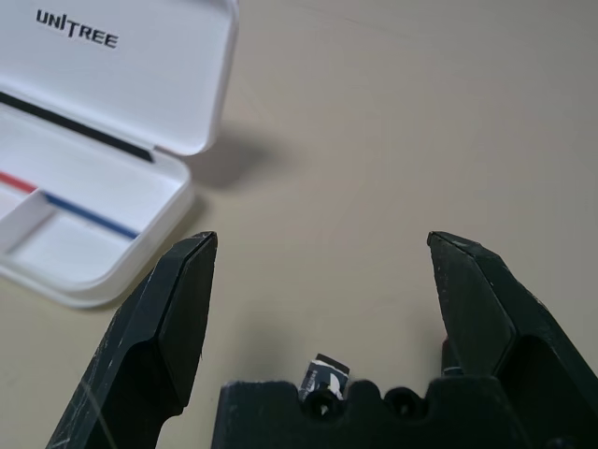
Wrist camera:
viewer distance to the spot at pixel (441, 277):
4 in
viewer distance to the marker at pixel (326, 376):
6 in
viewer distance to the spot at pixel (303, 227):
8 in
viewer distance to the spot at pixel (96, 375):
3 in
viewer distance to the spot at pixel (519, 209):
9 in
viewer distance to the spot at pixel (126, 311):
3 in
